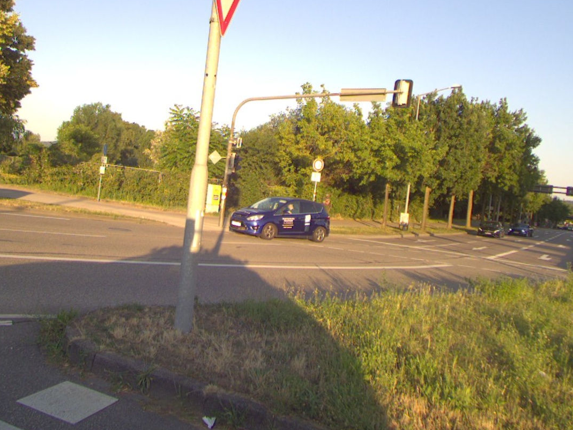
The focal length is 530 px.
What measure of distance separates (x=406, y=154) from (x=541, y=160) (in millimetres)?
30336

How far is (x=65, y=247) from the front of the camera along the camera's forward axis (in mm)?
10544

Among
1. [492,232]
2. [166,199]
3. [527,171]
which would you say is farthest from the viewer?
[527,171]

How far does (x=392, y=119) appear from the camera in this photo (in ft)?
116

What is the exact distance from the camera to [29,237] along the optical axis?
11209 millimetres

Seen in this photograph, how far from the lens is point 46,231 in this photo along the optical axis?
12699 millimetres

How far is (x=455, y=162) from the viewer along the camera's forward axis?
138ft

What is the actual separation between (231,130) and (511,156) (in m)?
34.7

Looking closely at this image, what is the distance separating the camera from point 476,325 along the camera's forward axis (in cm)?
693

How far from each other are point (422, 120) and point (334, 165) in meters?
8.25

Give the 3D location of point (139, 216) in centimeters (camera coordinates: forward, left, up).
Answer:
(2191, 625, -6)

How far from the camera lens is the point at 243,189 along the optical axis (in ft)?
107

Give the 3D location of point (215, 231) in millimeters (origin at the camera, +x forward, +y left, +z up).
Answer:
(20271, 2766, -627)

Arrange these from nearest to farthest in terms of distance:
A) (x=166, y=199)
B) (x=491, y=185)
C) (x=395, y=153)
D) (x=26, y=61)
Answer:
(x=26, y=61), (x=166, y=199), (x=395, y=153), (x=491, y=185)

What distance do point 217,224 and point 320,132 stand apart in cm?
1303

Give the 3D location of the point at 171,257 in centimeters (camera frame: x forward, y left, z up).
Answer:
(1123, 248, -89)

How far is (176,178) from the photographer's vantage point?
99.4ft

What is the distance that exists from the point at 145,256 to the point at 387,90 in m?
11.9

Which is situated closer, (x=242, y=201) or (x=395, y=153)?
(x=242, y=201)

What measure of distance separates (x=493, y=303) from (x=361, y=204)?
35.2 m

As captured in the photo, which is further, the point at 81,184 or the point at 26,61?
the point at 81,184

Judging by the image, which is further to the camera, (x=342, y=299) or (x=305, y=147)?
(x=305, y=147)

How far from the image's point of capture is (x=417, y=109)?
42237 millimetres
